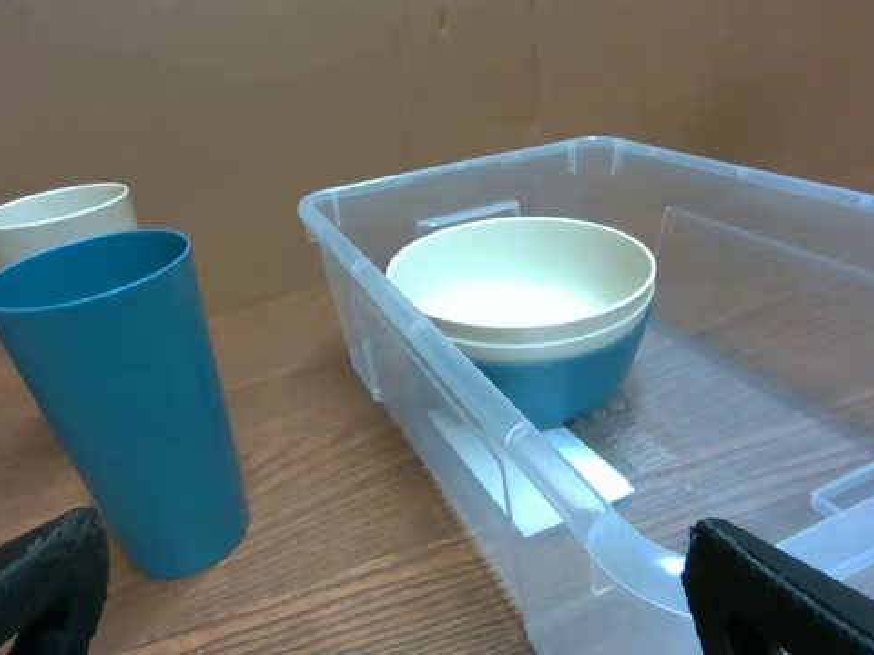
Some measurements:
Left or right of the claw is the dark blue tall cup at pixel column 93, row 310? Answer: Left
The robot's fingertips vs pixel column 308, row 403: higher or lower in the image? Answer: Lower
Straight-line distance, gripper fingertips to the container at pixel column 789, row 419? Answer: 36.3 centimeters
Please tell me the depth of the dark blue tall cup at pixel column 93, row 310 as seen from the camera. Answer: 23.0 centimeters
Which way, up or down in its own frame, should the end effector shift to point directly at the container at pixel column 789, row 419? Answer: Down
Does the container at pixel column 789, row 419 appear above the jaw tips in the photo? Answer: Yes
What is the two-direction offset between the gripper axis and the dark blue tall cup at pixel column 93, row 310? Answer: Left by 11.9 centimeters / down by 2.2 centimeters
